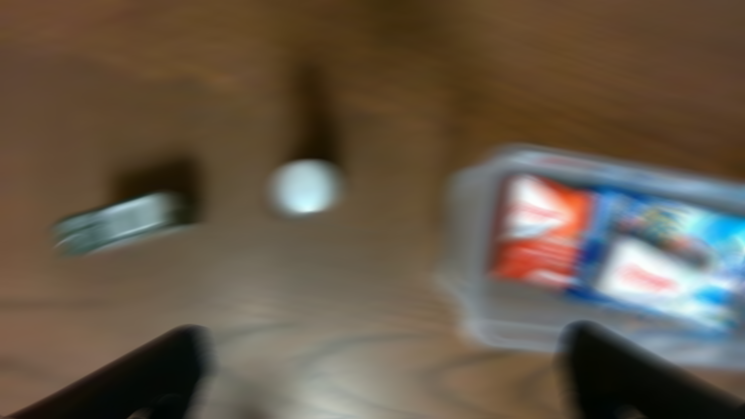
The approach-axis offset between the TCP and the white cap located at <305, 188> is seventeen centimetres.
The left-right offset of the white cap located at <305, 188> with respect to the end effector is five centimetres left.
